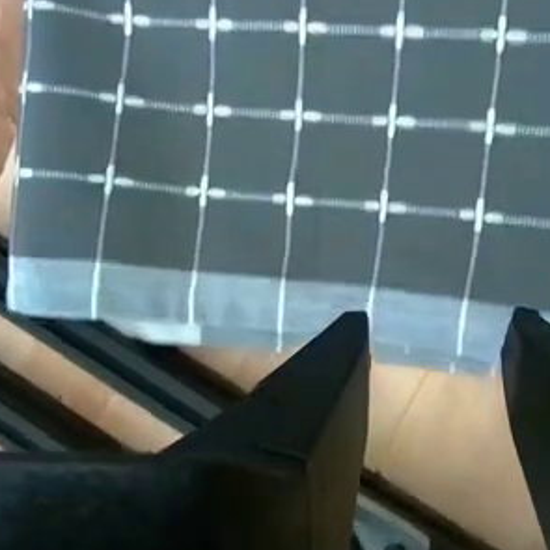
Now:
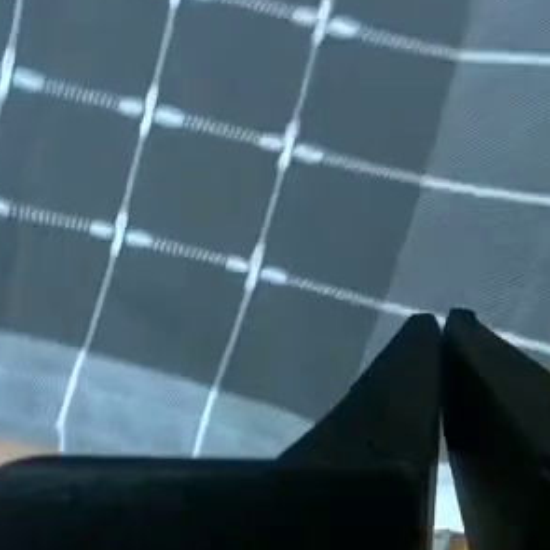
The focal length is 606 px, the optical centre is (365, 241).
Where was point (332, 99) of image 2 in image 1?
[516, 88]
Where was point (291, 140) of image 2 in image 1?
[492, 122]
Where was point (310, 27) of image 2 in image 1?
[493, 42]
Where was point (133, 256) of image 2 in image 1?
[395, 220]
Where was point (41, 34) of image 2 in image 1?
[317, 86]
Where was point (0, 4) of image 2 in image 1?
[290, 71]
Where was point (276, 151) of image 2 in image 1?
[483, 132]
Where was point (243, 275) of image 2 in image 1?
[472, 221]
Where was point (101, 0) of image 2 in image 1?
[351, 55]
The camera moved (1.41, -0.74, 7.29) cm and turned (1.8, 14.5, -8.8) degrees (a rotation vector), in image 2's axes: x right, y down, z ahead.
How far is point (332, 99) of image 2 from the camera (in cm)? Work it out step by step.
Match in image 1: (516, 88)
Lens distortion: small
Without the rotation = (516, 88) rotated by (-1.8, -14.5, 8.8) degrees = (379, 125)
Shift in x = 379 - 332 = 47 px
Pixels from centre = 379 - 365 = 14 px
Depth = (focal length * move right - pixels from centre * move ahead) / shift = (606 * 1.41 - 14 * 7.29) / 47 = (854.46 - 102.06) / 47 = 752.4 / 47 = 16.0 cm
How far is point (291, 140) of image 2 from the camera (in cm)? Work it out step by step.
Match in image 1: (492, 122)
Lens distortion: small
Without the rotation = (492, 122) rotated by (-1.8, -14.5, 8.8) degrees = (352, 153)
Shift in x = 352 - 291 = 61 px
Pixels from centre = 352 - 365 = -13 px
Depth = (focal length * move right - pixels from centre * move ahead) / shift = (606 * 1.41 - (-13) * 7.29) / 61 = (854.46 - (-94.77)) / 61 = 949.23 / 61 = 15.6 cm
